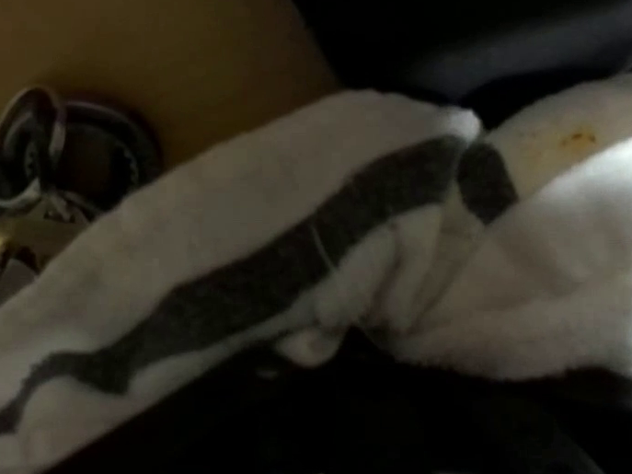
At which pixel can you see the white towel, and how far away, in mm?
[565, 272], 123 mm

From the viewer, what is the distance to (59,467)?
91mm

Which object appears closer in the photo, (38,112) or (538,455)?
(538,455)

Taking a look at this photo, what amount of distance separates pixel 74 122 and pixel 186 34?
0.128 feet

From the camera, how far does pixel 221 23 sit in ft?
0.592

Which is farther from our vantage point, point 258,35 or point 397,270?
point 258,35

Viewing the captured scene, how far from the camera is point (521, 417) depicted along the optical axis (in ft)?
0.340

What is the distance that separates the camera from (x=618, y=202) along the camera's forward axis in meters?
0.122

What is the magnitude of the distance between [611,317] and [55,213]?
0.466 ft

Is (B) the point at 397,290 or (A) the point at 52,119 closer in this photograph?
(B) the point at 397,290

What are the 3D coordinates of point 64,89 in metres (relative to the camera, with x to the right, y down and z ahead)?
(-0.071, -0.042, 0.186)

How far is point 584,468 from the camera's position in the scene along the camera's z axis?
93 millimetres

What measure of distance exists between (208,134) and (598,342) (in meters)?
0.122

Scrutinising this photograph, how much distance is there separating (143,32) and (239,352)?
101 millimetres

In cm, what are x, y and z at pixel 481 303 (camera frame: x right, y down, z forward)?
(3.0, 1.2, 12.7)

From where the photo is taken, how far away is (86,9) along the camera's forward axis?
0.571 ft

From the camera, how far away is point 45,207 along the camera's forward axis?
186 millimetres

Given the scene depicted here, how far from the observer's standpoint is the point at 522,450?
0.314ft
